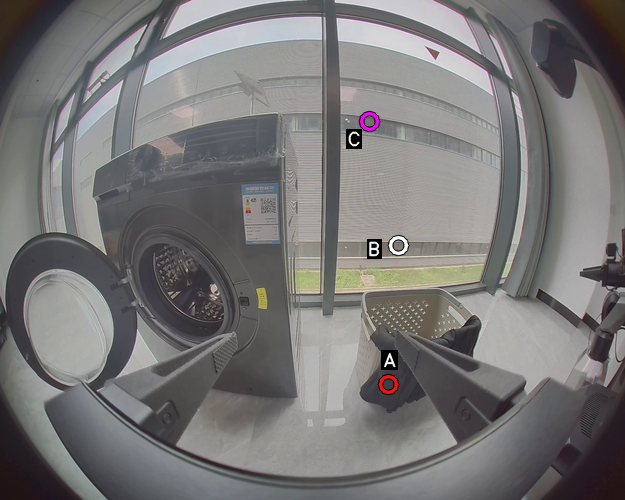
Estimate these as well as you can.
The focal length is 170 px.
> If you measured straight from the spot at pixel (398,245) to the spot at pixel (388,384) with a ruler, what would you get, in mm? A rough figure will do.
851 millimetres
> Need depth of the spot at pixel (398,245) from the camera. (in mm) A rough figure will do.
1021 millimetres
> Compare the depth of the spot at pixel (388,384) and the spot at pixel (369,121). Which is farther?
the spot at pixel (369,121)
